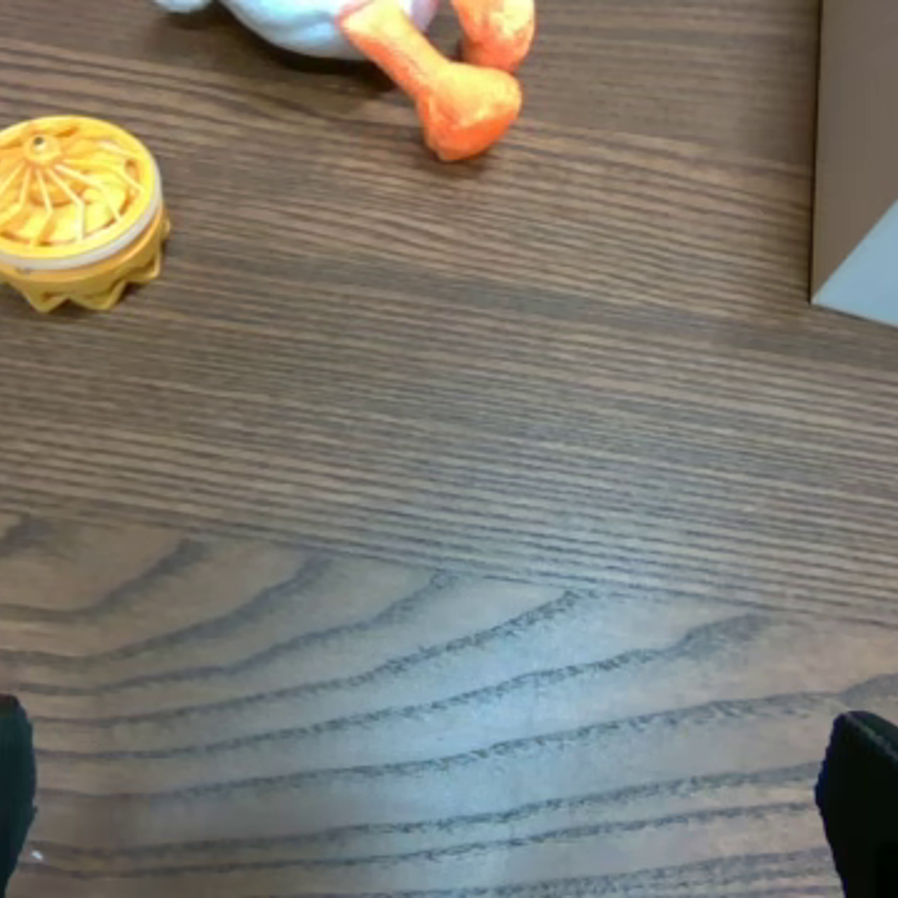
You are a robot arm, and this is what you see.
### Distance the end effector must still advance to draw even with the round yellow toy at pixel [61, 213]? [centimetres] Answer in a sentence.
Looking down the gripper's axis, the fingertips are behind the round yellow toy at pixel [61, 213] by 13.6 centimetres.

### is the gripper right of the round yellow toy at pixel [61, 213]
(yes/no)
yes

